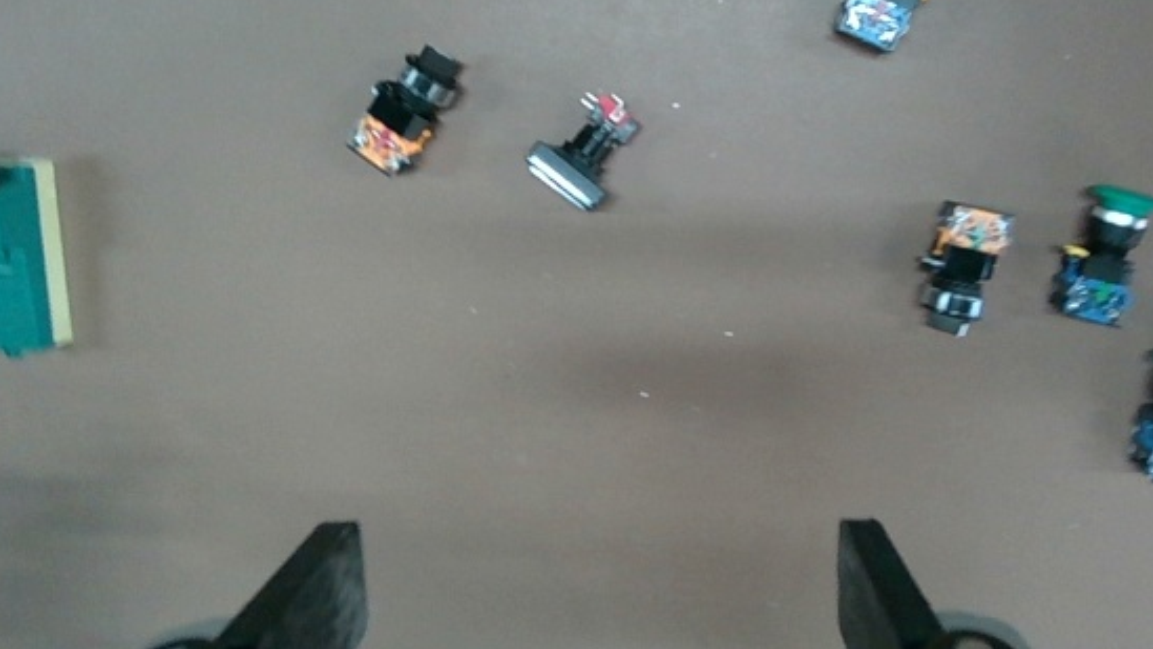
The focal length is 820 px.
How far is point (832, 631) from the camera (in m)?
0.541
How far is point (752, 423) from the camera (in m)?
0.520
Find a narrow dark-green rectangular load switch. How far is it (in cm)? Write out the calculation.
Position in the image: (26, 284)
Edges: (25, 160), (25, 353)
Apparent size = 353 - 160 = 193 px
True size ~ 12.4 cm
Distance = focal length * true size / apparent size = 820 * 12.4 / 193 = 52.7 cm
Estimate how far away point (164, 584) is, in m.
0.573
